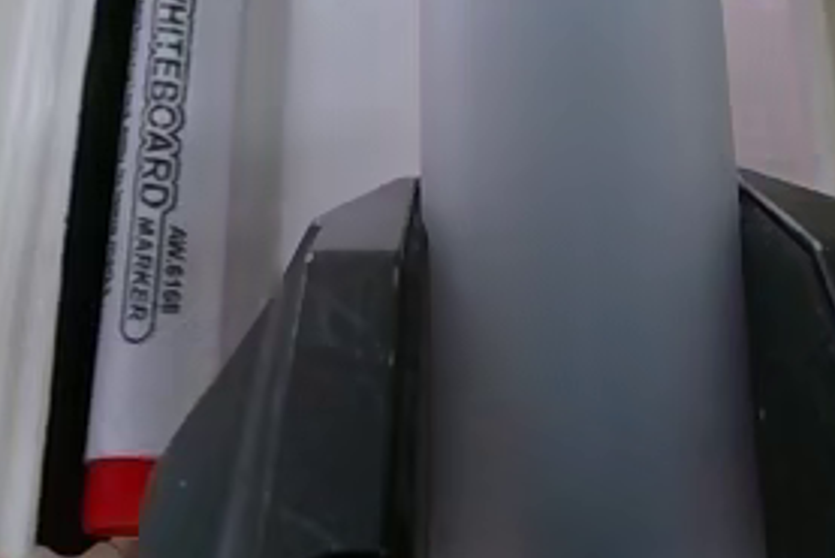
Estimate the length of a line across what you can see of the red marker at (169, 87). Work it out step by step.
True size ≈ 1.3 cm
Opposite edges: (132, 84), (237, 95)
Apparent size = sqrt((237 - 132)^2 + (95 - 84)^2) = 106 px
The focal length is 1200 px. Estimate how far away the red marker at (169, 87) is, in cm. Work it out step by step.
Distance from the camera = focal length * true size / apparent size = 1200 * 1.3 / 106 = 14.7 cm
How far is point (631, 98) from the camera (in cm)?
9.1
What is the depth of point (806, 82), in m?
0.134
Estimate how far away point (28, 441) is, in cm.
13.3
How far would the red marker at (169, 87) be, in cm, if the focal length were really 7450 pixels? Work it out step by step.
Distance from the camera = focal length * true size / apparent size = 7450 * 1.3 / 106 = 91.4 cm
